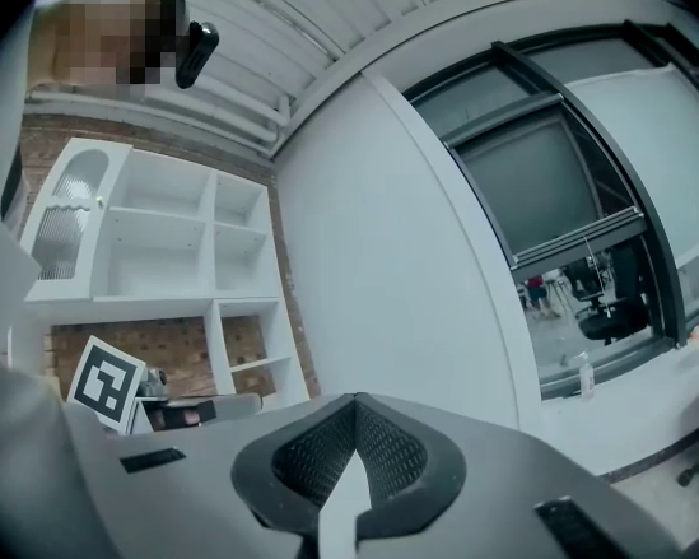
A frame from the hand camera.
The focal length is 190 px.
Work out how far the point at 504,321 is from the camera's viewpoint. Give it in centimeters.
Approximately 52.7 centimeters
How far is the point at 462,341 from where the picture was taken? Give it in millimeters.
Approximately 615 millimeters
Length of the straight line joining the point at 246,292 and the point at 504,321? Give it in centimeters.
Approximately 95.0 centimeters
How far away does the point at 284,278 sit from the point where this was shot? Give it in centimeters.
Approximately 119.4 centimeters
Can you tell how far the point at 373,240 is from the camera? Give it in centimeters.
Approximately 87.8 centimeters
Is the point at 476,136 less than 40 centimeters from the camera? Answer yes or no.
No
